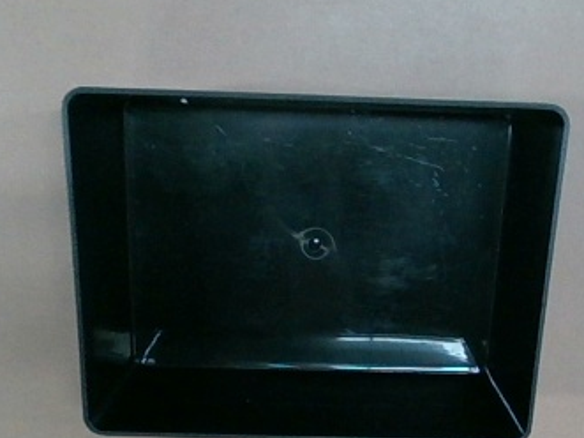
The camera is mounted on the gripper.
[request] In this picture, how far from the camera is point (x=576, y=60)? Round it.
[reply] Depth: 51 cm.
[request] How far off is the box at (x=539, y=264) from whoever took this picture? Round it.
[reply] It's roughly 47 cm from the lens.
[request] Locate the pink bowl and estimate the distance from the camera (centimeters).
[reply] I don't see any pink bowl in this image.
